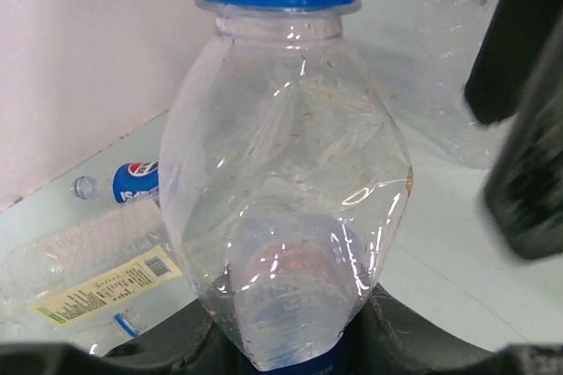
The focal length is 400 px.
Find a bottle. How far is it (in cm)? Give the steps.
Position in the image: (90, 266)
Opposite edges: (51, 234), (87, 318)
Size in pixels = √((87 − 51)² + (318 − 234)²) = 91 px
True size ≈ 9.3 cm
Depth = focal length × true size / size in pixels = 400 × 9.3 / 91 = 40.9 cm
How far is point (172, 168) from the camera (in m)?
0.09
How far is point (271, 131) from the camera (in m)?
0.09
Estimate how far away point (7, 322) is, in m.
0.40
